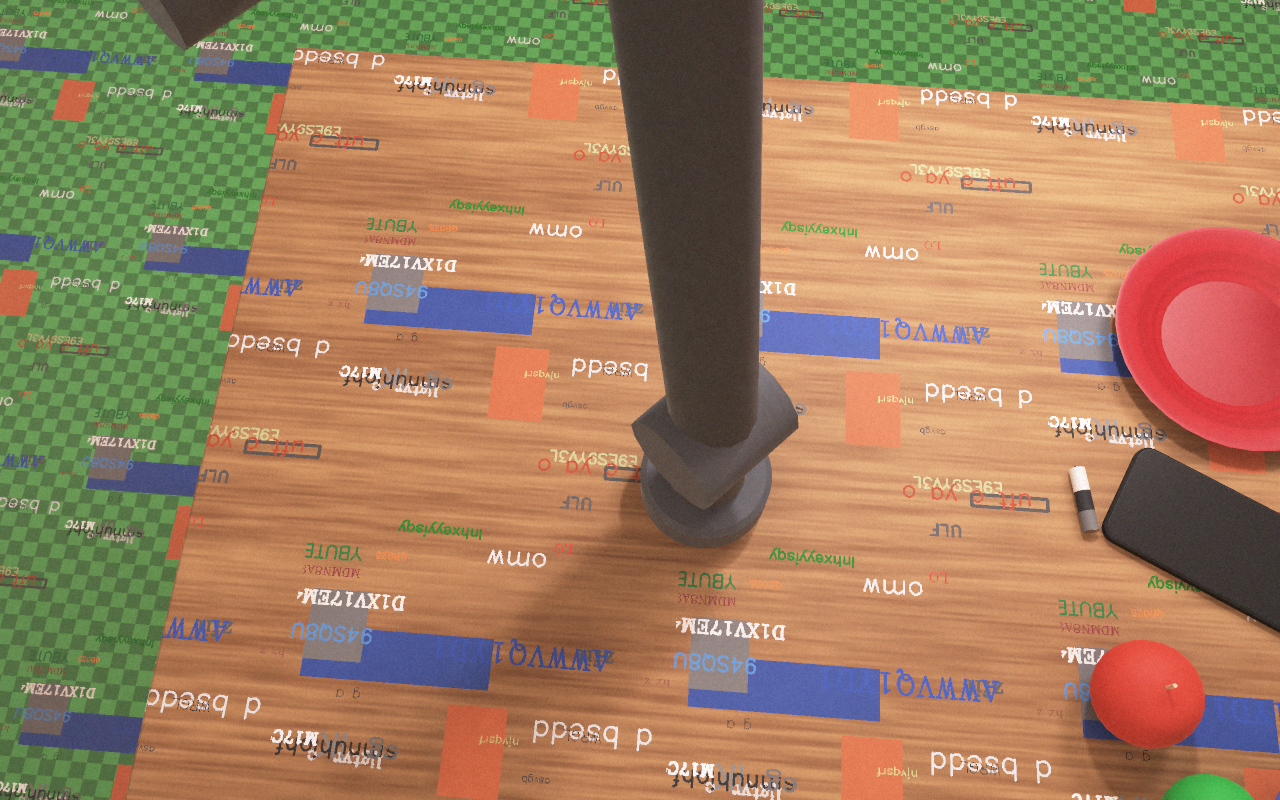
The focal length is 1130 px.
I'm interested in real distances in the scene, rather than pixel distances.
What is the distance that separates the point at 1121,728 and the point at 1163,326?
29.3 centimetres

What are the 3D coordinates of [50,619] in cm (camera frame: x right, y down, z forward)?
(-75.3, 28.0, 144.0)

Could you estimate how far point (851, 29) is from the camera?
1.77m

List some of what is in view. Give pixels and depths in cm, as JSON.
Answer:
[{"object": "battery", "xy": [1084, 499], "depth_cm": 74.9}]

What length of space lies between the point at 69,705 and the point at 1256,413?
1.35m

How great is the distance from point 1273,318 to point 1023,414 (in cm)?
19.9

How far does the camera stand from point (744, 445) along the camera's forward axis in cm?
62.2

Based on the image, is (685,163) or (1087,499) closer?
(685,163)

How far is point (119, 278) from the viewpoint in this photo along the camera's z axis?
1615 millimetres

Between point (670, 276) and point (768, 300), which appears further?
point (768, 300)

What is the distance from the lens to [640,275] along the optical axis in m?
0.82

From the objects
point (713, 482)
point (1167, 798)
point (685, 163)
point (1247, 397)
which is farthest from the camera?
point (1247, 397)

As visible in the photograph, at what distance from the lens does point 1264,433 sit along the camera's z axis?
762mm

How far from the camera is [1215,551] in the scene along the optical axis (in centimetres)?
73.8

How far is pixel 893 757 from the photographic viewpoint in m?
0.70

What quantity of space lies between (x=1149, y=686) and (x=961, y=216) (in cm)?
35.8

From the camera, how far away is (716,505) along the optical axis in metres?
0.72

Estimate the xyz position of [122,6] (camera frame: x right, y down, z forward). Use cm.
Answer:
(-82.1, -62.5, 178.9)
